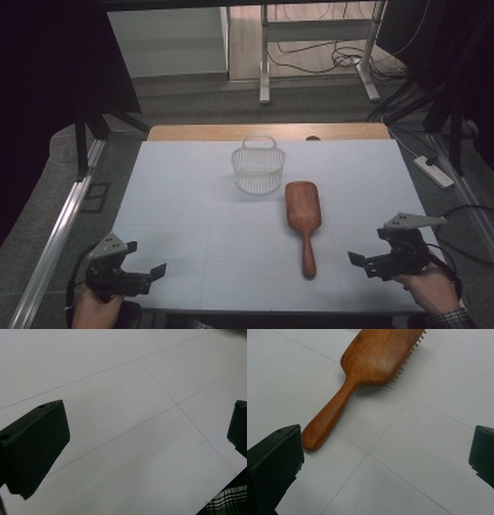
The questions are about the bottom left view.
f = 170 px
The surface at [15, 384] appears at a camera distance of 8.3 inches.
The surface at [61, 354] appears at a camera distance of 9.5 inches.
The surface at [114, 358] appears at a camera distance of 9.7 inches.
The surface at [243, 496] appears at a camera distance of 6.5 inches.
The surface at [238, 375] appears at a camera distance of 10.0 inches.
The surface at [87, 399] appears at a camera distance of 8.2 inches.
